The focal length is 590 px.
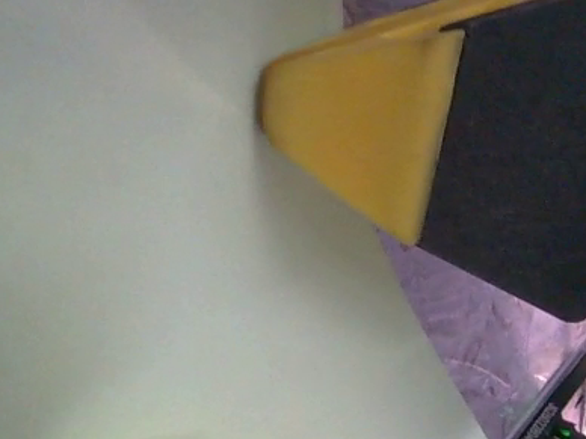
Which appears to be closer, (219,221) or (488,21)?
(488,21)

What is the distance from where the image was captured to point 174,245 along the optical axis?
11.0 cm

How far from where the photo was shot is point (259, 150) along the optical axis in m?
0.124

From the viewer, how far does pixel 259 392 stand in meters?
0.142

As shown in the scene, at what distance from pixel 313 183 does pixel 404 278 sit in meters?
0.061

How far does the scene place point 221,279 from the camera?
123 millimetres

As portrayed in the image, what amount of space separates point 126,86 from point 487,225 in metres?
0.064

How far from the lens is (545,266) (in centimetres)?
10.4

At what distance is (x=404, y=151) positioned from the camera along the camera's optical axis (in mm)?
99

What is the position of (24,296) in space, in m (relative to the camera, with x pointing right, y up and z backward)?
(-0.042, -0.012, -0.089)

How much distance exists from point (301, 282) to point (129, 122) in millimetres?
64

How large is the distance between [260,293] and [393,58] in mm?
61

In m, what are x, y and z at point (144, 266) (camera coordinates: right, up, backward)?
(-0.027, -0.009, -0.106)

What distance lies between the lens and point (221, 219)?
119 mm

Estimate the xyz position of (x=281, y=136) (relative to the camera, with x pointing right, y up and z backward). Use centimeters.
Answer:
(-0.2, 1.6, -11.6)

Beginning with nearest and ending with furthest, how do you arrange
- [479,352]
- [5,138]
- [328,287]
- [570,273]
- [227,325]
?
[5,138], [570,273], [227,325], [328,287], [479,352]

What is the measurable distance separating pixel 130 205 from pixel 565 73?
2.81 inches

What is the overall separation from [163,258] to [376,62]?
0.051 meters

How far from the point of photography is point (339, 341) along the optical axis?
166mm

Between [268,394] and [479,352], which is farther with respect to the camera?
[479,352]

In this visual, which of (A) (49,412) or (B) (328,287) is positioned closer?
(A) (49,412)

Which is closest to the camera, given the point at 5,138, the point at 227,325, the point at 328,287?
the point at 5,138

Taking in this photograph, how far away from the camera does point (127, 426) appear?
11.1 cm
